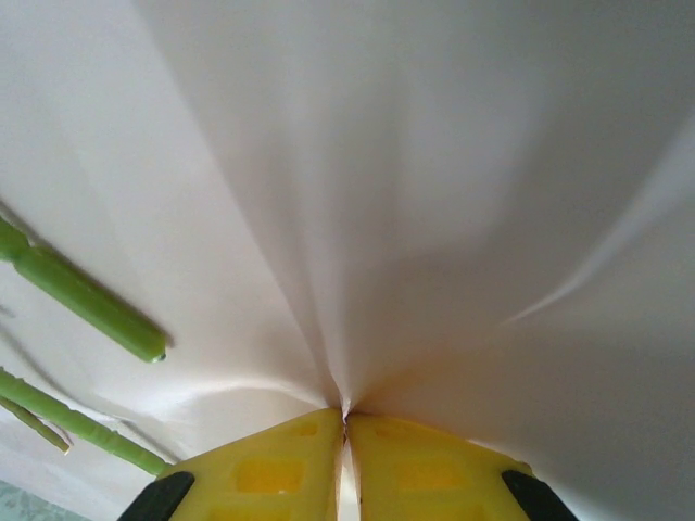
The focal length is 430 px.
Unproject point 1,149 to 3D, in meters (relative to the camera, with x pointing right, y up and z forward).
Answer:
(-0.052, 0.017, 0.063)

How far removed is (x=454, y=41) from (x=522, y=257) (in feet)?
0.086

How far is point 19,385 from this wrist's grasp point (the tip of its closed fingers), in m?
0.101

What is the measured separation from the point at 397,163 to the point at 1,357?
0.134 m

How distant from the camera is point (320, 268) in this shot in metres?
0.063

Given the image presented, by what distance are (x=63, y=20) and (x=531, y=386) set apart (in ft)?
0.259

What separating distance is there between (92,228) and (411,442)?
0.065 metres

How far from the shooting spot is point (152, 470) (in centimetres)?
13.7

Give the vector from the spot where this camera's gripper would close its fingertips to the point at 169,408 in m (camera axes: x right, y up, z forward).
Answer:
(-0.047, -0.002, 0.019)

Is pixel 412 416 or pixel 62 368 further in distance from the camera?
pixel 62 368

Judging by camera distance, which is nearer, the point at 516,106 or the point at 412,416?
the point at 516,106

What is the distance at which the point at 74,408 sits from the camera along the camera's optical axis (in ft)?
0.436

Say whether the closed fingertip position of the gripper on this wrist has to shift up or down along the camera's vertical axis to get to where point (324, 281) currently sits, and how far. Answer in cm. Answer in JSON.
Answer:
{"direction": "up", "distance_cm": 3.3}

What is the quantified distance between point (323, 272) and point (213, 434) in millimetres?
75

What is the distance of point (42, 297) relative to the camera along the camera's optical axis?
0.092 metres

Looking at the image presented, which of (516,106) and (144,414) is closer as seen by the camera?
(516,106)

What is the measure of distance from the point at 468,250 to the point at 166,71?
1.63 inches

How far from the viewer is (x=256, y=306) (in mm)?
73

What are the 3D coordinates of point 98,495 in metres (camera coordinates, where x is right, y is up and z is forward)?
(-0.123, -0.113, 0.208)

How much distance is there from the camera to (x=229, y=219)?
6.1 centimetres

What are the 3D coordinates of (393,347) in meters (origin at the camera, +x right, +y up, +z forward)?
(0.007, -0.013, 0.069)

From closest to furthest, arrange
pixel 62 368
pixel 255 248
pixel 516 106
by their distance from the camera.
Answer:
pixel 516 106 < pixel 255 248 < pixel 62 368

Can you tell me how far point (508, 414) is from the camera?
73 mm

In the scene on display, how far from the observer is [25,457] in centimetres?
20.1

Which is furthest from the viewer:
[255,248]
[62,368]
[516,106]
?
[62,368]

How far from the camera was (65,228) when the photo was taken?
74 millimetres

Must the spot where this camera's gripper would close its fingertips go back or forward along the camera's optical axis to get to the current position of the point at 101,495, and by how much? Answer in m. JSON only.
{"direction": "forward", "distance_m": 0.112}
